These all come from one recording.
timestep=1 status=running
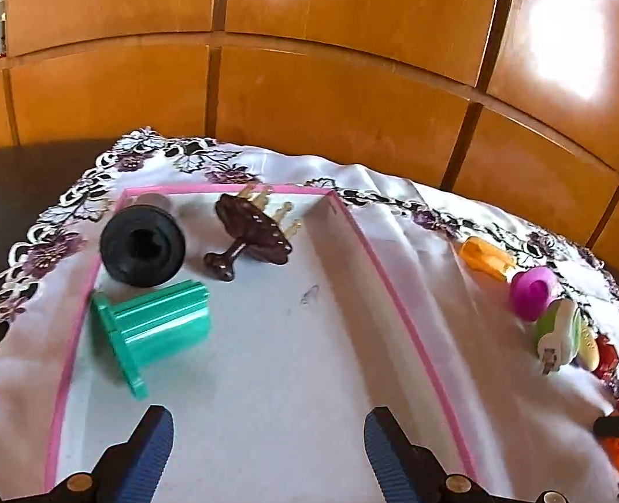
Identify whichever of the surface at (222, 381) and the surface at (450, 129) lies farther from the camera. Of the surface at (222, 381) and the surface at (450, 129), the one with the larger depth is the surface at (450, 129).
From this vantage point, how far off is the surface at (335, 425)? Relative to the camera, the surface at (335, 425) sits at a depth of 17.3 cm.
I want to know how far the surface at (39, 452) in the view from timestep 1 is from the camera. The camera's distance to the surface at (39, 452) in the view from timestep 1 comes out to 12.0 cm.
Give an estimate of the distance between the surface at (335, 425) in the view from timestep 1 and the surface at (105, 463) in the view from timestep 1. From the surface at (335, 425) in the view from timestep 1 to the surface at (105, 463) in the view from timestep 1 it is 13.2 cm.
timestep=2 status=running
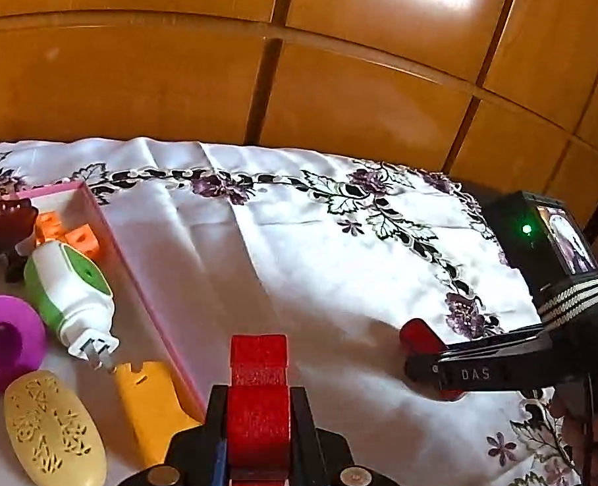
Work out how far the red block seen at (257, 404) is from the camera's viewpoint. The distance between the lens and the red block seen at (257, 404) is 9.4 cm.
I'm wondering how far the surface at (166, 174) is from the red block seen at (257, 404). The red block seen at (257, 404) and the surface at (166, 174) sit about 36.2 cm from each other.
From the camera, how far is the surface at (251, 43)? The surface at (251, 43) sits 49.6 cm from the camera.
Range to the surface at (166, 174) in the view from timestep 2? The depth of the surface at (166, 174) in the view from timestep 2 is 41.2 cm.
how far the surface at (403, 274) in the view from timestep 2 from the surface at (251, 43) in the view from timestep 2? A string stretched from the surface at (403, 274) in the view from timestep 2 to the surface at (251, 43) in the view from timestep 2 would measure 35.6 cm.
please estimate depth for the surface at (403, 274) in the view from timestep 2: Measured from the camera, the surface at (403, 274) in the view from timestep 2 is 39.3 cm away.
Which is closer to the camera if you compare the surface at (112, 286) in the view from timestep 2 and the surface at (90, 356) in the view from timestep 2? For the surface at (112, 286) in the view from timestep 2 versus the surface at (90, 356) in the view from timestep 2, closer to the camera is the surface at (90, 356) in the view from timestep 2.
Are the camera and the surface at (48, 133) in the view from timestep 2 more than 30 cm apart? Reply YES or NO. YES.
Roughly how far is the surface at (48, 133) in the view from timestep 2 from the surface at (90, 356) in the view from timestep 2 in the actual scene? Between the surface at (48, 133) in the view from timestep 2 and the surface at (90, 356) in the view from timestep 2, the distance is 41.2 cm.
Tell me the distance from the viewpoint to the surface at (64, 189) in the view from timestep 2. The camera is separated from the surface at (64, 189) in the view from timestep 2 by 29.9 cm.
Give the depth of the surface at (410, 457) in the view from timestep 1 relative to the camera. The camera depth at the surface at (410, 457) in the view from timestep 1 is 7.9 cm.
